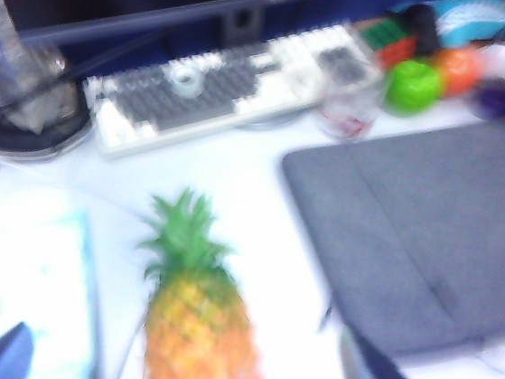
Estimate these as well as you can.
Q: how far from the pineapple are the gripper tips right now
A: 23.4cm.
